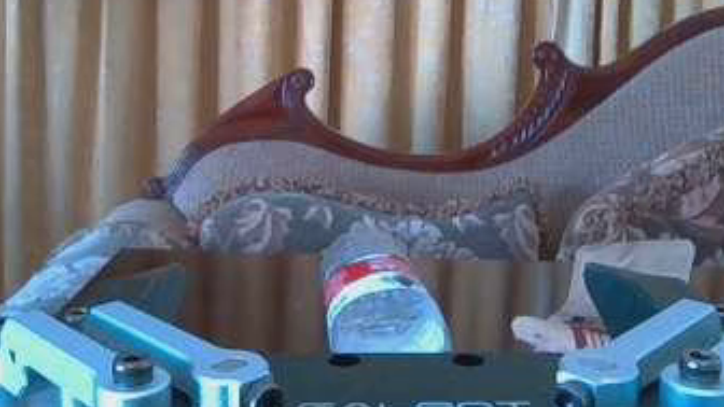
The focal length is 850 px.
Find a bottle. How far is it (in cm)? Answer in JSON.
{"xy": [380, 309], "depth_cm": 50.2}
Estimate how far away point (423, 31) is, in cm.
243.0
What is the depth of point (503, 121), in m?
2.406
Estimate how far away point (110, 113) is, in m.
2.474
